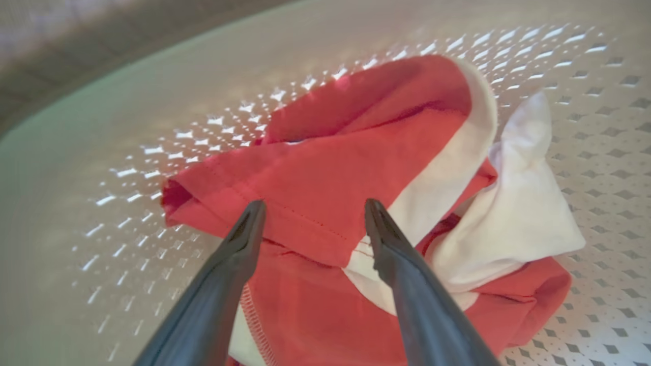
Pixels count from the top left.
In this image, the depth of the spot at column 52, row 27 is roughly 18.5 centimetres.
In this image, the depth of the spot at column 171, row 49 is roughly 19.6 centimetres.
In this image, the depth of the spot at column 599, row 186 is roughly 13.8 centimetres.
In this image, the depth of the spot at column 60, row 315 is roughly 19.4 centimetres.
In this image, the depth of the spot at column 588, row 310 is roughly 15.4 centimetres.
